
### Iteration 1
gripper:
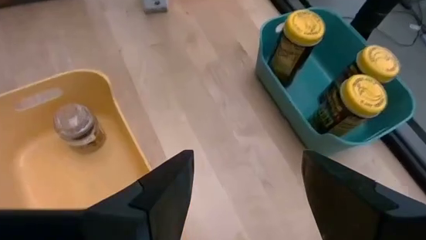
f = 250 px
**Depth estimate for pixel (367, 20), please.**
136.7 cm

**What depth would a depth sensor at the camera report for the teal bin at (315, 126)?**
33.1 cm

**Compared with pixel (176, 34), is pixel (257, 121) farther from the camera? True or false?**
false

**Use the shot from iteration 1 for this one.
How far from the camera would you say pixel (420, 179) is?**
33.8 cm

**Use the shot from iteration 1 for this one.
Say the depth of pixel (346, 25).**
35.9 cm


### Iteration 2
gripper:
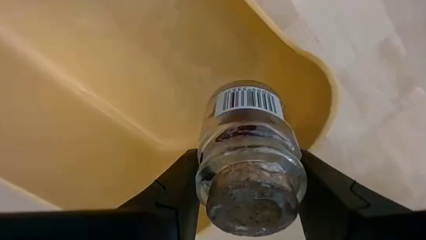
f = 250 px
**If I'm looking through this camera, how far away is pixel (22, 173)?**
12.9 cm

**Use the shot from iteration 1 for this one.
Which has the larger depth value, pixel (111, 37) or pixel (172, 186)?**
pixel (111, 37)

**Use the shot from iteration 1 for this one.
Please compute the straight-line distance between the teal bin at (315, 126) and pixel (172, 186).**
29.5 cm

